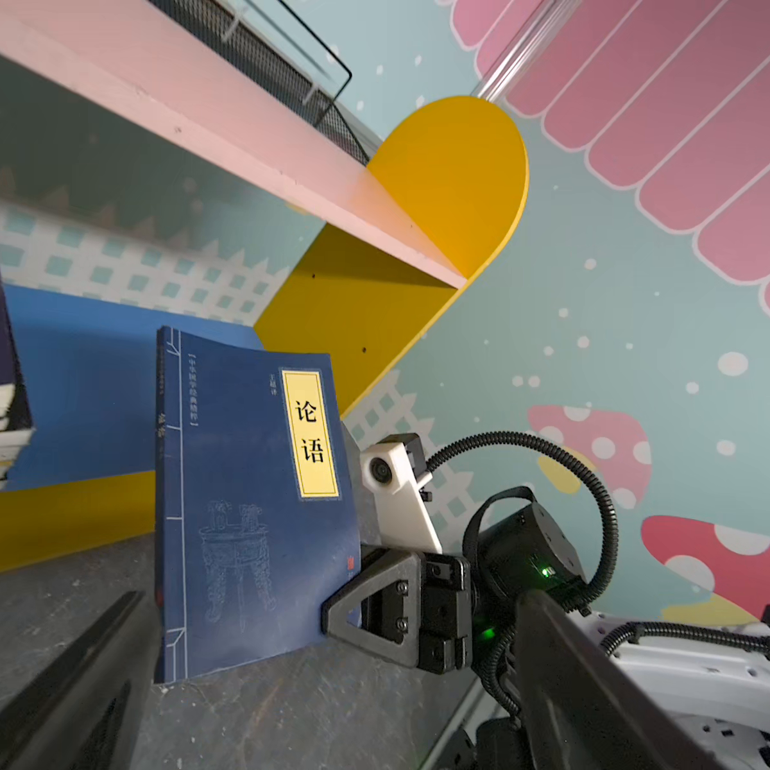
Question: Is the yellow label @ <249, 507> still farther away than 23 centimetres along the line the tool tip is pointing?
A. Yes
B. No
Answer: B

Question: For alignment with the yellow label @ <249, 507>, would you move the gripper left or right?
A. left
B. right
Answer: A

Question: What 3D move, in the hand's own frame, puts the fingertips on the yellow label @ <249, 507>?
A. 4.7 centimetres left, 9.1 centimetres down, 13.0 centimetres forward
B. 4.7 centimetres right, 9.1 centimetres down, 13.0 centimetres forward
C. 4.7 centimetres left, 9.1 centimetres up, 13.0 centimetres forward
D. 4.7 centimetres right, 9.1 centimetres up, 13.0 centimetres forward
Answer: A

